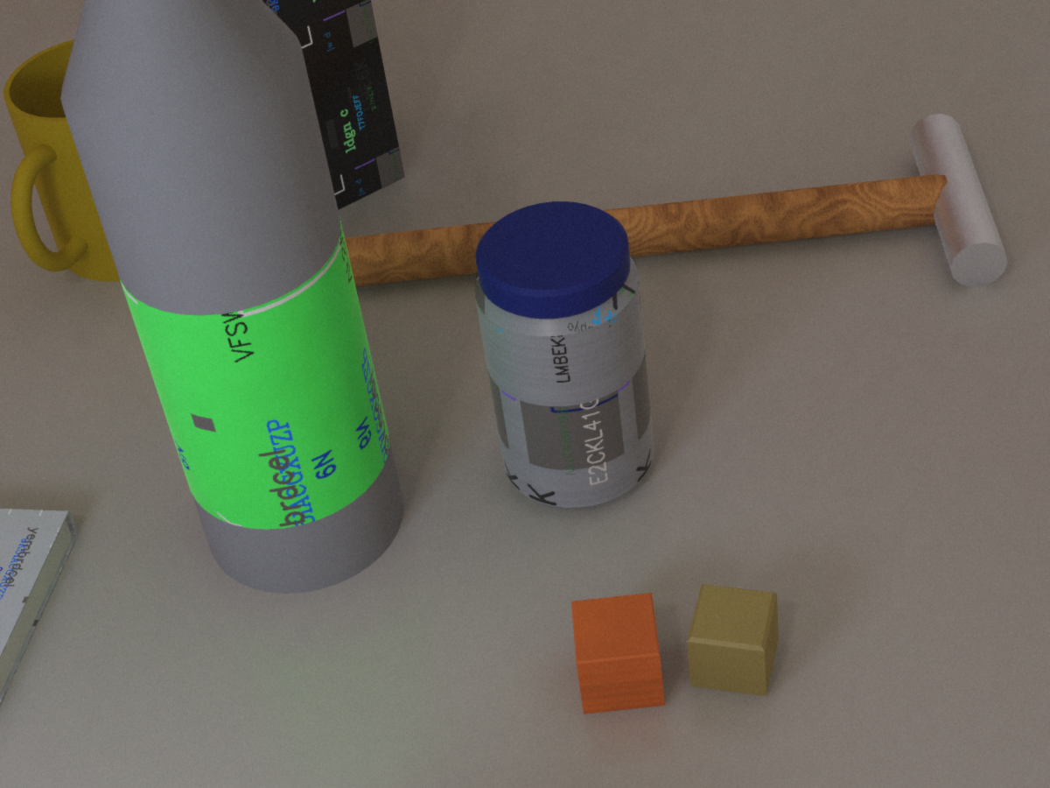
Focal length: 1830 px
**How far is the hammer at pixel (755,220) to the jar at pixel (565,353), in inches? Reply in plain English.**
Straight-line distance, the hammer at pixel (755,220) to the jar at pixel (565,353): 8.3 inches.

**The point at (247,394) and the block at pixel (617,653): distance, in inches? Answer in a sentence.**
The distance from the point at (247,394) to the block at pixel (617,653) is 6.8 inches.

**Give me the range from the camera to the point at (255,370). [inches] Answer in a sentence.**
Seen from the camera, the point at (255,370) lies at a depth of 27.5 inches.

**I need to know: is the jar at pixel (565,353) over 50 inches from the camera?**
no

